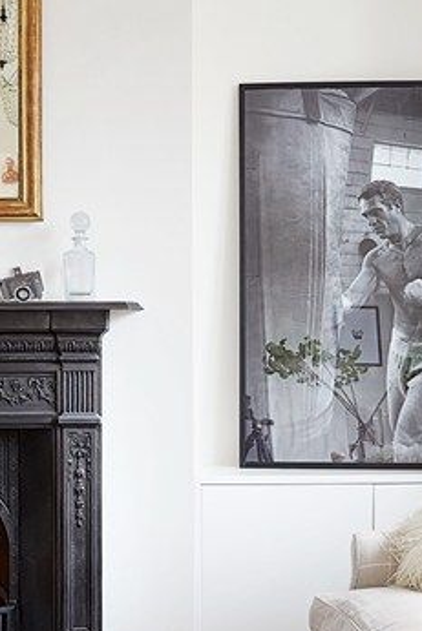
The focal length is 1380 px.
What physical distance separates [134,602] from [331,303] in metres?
1.18

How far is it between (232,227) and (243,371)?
1.65ft

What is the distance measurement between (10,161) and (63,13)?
0.50 meters

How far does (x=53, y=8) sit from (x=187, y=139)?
0.60 meters

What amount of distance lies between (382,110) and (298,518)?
54.8 inches

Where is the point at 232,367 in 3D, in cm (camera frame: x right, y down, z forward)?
(7, 18, 474)

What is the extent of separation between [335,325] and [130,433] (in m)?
0.79

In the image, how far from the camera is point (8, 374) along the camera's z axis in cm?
430

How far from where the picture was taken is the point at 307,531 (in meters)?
4.47

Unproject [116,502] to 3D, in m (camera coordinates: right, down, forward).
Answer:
(-0.30, 0.59, 4.39)

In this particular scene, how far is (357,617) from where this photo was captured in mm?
3272

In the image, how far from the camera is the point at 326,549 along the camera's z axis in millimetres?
4478

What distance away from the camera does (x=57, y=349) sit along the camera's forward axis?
4.29m

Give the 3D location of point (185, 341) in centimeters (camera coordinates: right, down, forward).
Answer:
(-8, 8, 440)

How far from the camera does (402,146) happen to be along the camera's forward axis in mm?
4680

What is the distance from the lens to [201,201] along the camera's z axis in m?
4.74

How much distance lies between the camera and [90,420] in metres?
4.31

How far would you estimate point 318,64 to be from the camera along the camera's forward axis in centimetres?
477
